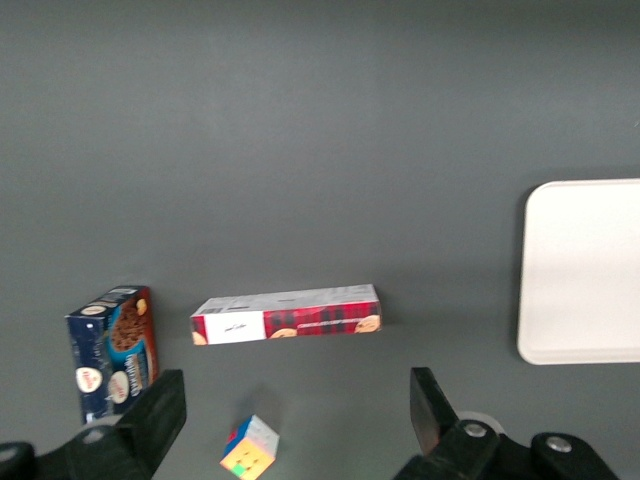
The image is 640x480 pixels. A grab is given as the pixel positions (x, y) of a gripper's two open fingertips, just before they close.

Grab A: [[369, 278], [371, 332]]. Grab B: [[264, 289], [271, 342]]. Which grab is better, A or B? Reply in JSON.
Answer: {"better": "B", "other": "off_balance"}

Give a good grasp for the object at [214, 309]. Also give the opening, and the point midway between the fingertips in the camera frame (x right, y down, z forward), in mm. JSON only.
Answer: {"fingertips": [[289, 287], [299, 340]], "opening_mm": 74, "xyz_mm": [-37, 90, 509]}

